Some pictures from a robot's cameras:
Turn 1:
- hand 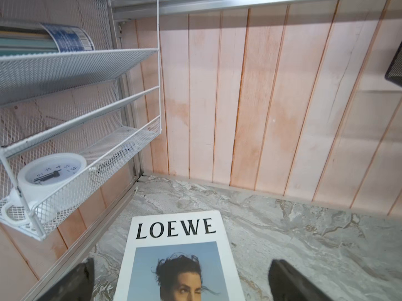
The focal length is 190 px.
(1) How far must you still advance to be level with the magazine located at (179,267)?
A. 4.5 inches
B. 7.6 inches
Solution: A.
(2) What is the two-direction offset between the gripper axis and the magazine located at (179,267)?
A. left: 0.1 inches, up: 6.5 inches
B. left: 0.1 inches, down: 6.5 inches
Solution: B.
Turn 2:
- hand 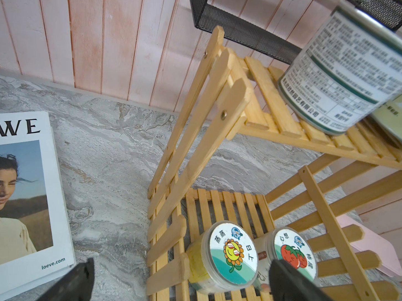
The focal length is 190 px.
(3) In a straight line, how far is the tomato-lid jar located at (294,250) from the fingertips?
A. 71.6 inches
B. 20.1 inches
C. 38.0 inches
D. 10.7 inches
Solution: D.
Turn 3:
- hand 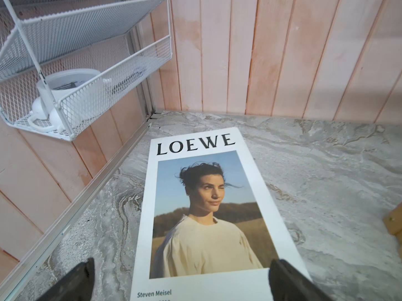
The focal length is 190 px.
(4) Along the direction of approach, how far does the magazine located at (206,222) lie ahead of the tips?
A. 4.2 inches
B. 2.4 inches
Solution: A.
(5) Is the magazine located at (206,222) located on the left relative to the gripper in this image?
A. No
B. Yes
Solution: A.
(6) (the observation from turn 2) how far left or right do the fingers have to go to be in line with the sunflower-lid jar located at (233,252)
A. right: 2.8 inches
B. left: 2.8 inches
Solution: A.
